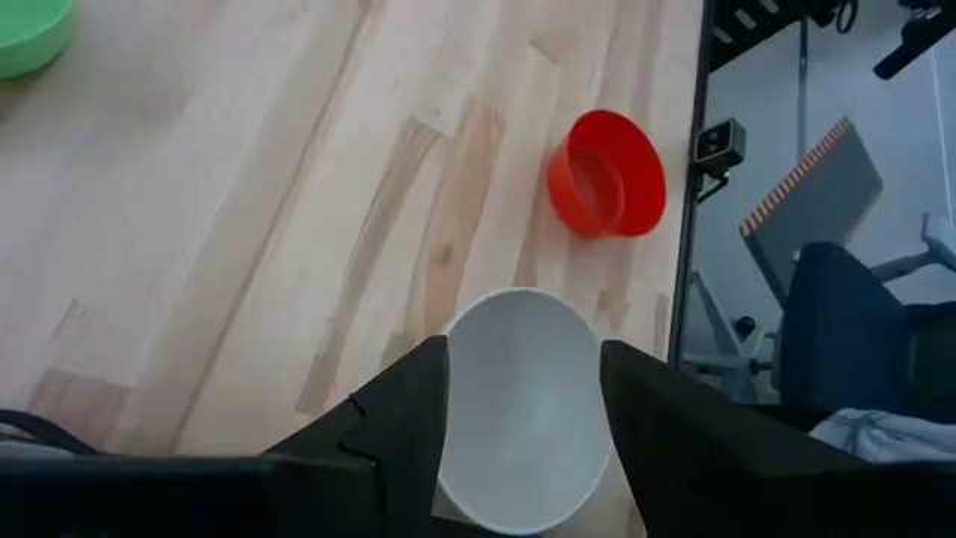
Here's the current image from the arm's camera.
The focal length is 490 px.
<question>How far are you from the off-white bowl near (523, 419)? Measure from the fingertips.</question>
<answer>30 cm</answer>
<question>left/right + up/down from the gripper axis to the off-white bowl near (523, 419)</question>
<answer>right: 2 cm, down: 19 cm</answer>
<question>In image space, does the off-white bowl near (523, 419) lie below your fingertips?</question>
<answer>yes</answer>
